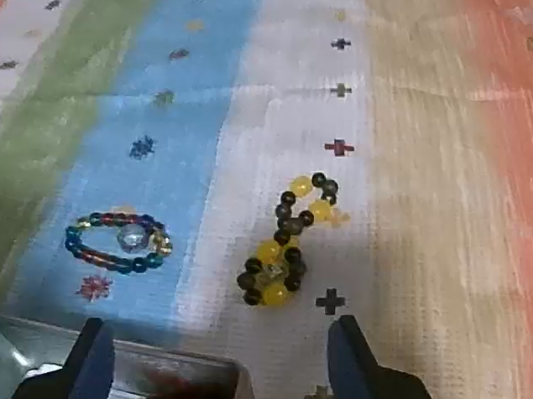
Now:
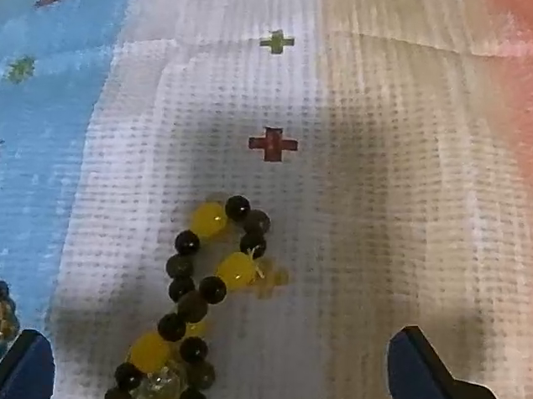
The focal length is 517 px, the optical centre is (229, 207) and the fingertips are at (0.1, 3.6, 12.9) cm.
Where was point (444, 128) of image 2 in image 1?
[445, 141]
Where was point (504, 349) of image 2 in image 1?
[483, 263]
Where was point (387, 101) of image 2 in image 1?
[409, 126]
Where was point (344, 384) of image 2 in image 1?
[385, 276]
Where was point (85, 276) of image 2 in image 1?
[220, 217]
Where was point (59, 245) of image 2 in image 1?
[202, 200]
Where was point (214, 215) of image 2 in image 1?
[304, 183]
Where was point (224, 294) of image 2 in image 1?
[312, 222]
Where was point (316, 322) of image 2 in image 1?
[366, 241]
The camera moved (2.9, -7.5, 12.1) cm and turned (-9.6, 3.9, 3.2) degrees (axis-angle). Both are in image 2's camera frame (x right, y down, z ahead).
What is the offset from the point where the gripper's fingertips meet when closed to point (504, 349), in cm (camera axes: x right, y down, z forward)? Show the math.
In image 1: (483, 263)
Lens distortion: too large to triangulate
Depth ≈ 16.3 cm
Right of the camera ≈ 9.9 cm
Down from the camera ≈ 5.1 cm
Offset = (right, down, depth) − fingertips = (9.9, 5.1, 16.3) − (0.1, 3.6, 12.9) = (9.8, 1.5, 3.4) cm
Between the fingers? no
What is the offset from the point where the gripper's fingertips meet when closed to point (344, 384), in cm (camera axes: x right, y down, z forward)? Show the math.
In image 1: (385, 276)
Lens distortion: noticeable, but triangulation still works here
Corrected for the turn = (385, 276) rotated by (9.6, -3.9, -3.2) degrees = (347, 181)
Disparity in y = 181 − 384 = -203 px
Pixels from centre = 181 − 207 = -26 px
Depth = (focal length × move down − pixels from centre × move ahead) / disparity = (517 × (-7.5) − (-26) × 12.1) / (-203) = (-3877.5 − (-314.6)) / (-203) = -3562.9 / (-203) = 17.6 cm
Right of the camera ≈ 4.1 cm
Down from the camera ≈ 6.4 cm
Offset = (right, down, depth) − fingertips = (4.1, 6.4, 17.6) − (0.1, 3.6, 12.9) = (4.0, 2.8, 4.7) cm
Between the fingers? no
